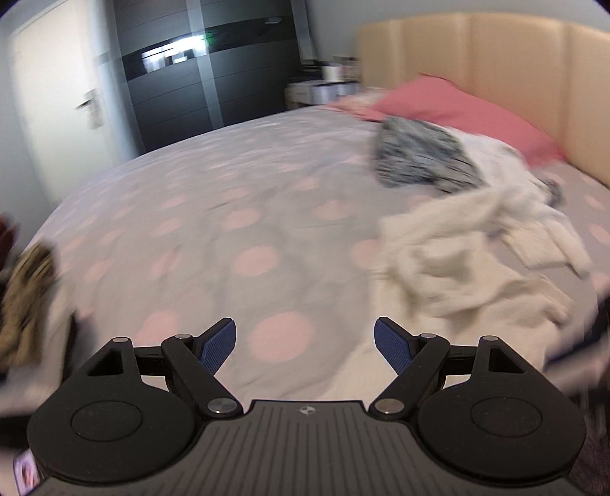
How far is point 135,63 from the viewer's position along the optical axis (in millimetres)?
1684

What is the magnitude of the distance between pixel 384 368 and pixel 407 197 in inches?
14.98

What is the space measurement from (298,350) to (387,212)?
1.050ft

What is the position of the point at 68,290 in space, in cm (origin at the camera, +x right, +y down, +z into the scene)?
(-34.6, 5.1, 30.1)

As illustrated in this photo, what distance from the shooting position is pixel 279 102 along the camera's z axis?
233.9 cm

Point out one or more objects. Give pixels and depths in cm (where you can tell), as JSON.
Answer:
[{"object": "grey striped garment", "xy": [419, 157], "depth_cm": 56.4}, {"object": "phone", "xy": [27, 467]}, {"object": "wardrobe", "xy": [214, 80], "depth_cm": 204.5}, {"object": "crumpled white garment", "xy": [469, 252]}, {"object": "pink pillow", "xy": [458, 115], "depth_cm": 77.0}]

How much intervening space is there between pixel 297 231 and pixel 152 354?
42.1 centimetres

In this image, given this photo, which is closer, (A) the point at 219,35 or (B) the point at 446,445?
(B) the point at 446,445

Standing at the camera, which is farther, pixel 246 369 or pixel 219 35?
pixel 219 35

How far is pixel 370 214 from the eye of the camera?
51.4cm

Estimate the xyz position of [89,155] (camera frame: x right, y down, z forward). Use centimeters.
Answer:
(-193.5, -88.1, 187.3)

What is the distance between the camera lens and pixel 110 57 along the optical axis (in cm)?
151.5

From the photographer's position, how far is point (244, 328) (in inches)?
13.32

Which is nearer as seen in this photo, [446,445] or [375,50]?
[446,445]

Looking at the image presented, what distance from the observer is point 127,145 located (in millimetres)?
2011

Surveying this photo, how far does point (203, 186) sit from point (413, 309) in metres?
0.65

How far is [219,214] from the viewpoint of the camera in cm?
59.0

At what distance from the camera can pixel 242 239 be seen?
50.1 centimetres
